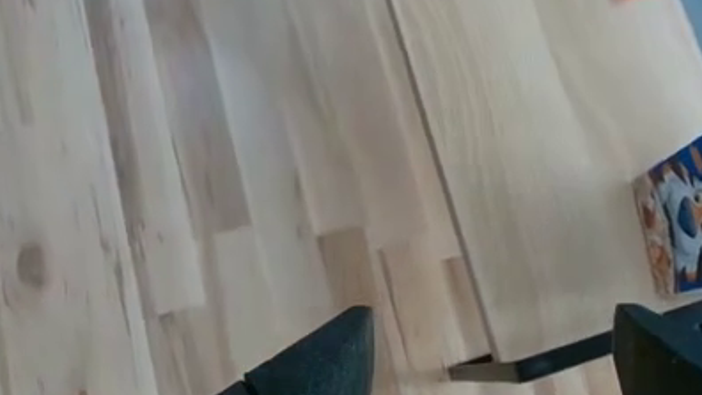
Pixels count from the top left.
**How much farther into the scene does the surface at (116, 225) lie than the surface at (676, 310)? Round it.**
That's about 19 centimetres.

**Tell me the distance from the viewpoint to the surface at (165, 208). Round it.**
About 46 centimetres.

**How far back from the lens is the surface at (463, 36)? Round it.**
That's 35 centimetres.

